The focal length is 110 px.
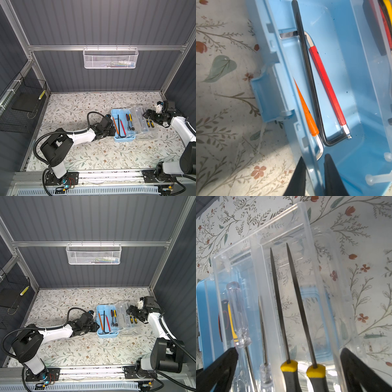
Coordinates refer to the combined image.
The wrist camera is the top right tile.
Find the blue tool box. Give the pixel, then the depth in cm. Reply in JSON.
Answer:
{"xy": [344, 76], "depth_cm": 18.8}

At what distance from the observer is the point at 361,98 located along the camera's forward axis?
17.7 cm

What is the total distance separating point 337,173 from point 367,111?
148 millimetres

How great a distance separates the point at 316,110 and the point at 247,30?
5.09 inches

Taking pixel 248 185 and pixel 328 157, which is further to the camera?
pixel 248 185

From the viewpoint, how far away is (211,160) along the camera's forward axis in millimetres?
125

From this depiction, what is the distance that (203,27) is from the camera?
0.14 meters

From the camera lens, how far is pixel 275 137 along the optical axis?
145mm

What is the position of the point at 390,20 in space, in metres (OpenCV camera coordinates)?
(0.106, -0.081, 0.104)

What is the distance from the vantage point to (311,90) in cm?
15.6

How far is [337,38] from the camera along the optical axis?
0.609 feet

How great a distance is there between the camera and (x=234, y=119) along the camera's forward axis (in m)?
0.13

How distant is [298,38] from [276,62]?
10.0 cm

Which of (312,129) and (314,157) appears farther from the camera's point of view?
(312,129)

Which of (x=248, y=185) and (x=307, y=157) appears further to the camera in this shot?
(x=248, y=185)

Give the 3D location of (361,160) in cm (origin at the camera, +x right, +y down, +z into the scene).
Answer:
(10.7, 9.3, 15.8)

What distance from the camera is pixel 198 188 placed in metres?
0.12
